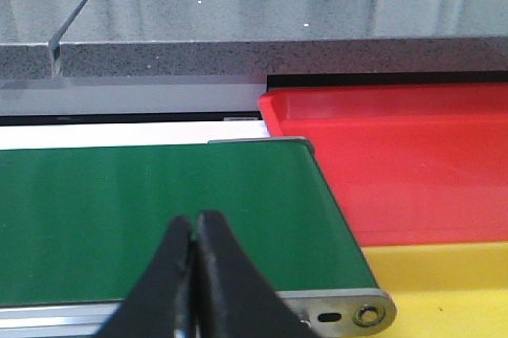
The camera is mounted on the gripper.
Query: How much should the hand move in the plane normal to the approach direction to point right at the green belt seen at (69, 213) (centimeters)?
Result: left: 7.7 centimeters / down: 9.5 centimeters
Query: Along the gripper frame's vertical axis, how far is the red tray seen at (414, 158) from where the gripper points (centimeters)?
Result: down: 14.1 centimeters
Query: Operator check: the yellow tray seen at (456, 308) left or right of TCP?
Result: right
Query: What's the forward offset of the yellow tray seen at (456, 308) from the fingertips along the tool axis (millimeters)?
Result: about 167 millimeters
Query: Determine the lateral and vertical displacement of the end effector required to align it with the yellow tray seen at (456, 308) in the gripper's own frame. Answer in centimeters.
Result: right: 16.3 centimeters / down: 15.9 centimeters
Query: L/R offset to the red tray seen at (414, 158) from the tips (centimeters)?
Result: right: 20.6 centimeters
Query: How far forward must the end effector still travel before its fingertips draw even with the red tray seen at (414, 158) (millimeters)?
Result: about 349 millimeters
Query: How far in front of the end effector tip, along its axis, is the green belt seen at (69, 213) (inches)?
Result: about 6.8 inches
